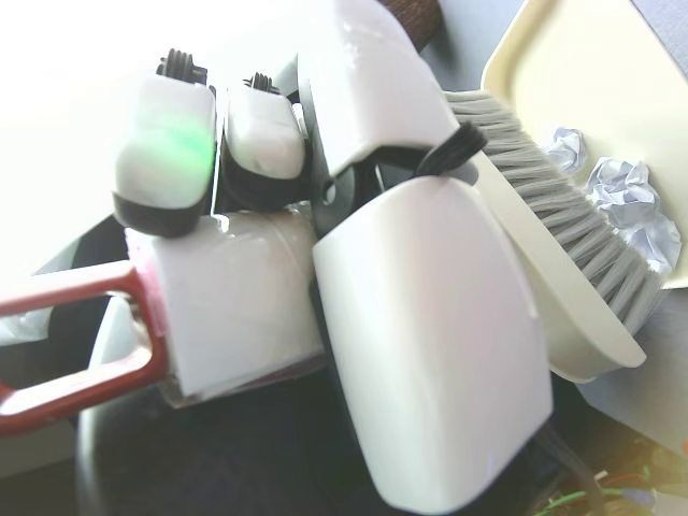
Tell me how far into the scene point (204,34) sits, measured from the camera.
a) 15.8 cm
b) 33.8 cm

b) 33.8 cm

